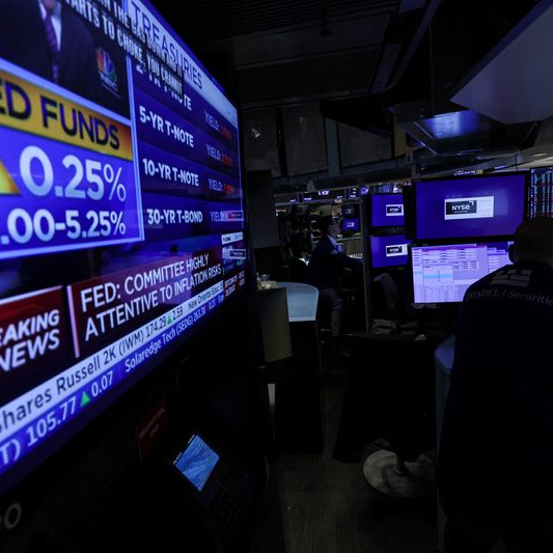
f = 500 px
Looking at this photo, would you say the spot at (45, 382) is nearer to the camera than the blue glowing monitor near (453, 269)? Yes.
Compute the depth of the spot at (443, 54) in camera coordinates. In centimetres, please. 225.2
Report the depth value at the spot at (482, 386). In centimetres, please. 124.7
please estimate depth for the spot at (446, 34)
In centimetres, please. 226.3
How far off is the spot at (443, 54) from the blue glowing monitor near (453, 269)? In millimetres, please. 981
